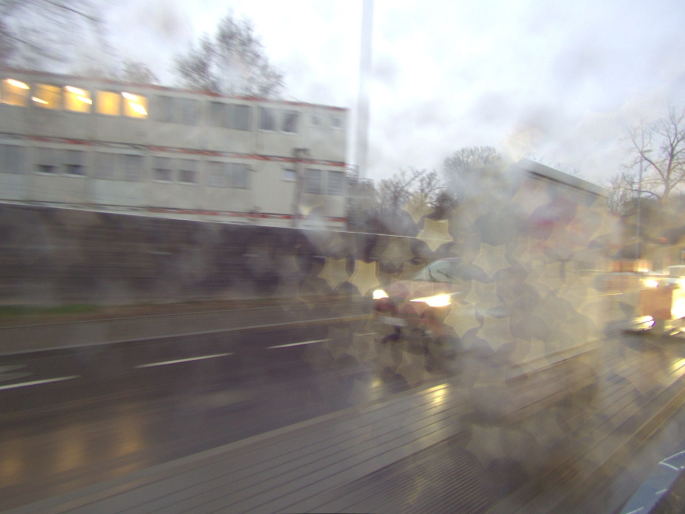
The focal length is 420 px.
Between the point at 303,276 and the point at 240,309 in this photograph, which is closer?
the point at 240,309

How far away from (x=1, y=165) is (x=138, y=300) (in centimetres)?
1388

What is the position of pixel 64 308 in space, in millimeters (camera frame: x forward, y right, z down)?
(8763, -5837, 1042)

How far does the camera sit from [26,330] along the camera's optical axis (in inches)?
278

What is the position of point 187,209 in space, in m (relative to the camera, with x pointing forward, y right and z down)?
(20.31, -7.50, -2.22)

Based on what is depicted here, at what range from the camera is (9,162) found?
18313 millimetres

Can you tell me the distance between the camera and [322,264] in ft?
45.0

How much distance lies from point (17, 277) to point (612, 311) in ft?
35.0

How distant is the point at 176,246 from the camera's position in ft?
34.8

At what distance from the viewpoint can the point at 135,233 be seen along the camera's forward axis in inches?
390

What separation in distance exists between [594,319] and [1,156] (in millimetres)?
22676

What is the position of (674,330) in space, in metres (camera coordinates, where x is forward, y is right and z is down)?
(7.84, 5.98, 1.27)

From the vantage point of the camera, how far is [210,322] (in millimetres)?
8420

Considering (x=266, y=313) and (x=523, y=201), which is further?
(x=266, y=313)

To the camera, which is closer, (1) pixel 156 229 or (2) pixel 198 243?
(1) pixel 156 229

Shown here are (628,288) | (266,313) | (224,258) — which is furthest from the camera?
(224,258)

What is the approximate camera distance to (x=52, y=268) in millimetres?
8794

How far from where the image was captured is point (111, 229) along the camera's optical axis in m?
9.52

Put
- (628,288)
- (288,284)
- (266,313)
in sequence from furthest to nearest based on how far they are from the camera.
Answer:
(288,284) > (266,313) > (628,288)

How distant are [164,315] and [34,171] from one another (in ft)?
48.5

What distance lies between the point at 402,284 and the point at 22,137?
19352 mm

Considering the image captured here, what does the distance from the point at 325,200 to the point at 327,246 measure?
8.53 meters

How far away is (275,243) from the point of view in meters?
12.5
